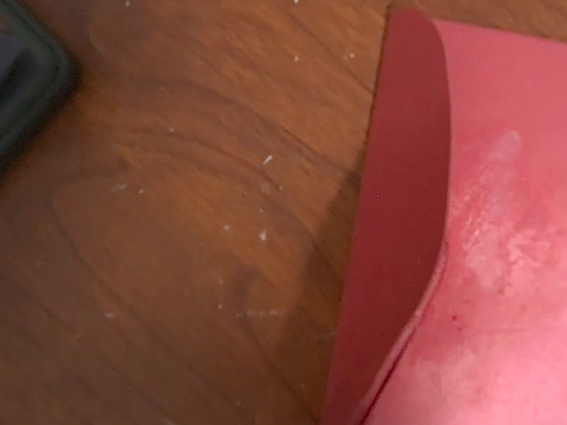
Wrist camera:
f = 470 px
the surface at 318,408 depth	12 centimetres
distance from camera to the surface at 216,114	12 centimetres
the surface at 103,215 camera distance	12 centimetres
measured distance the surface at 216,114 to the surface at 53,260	5 centimetres
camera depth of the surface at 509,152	11 centimetres
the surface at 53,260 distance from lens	12 centimetres
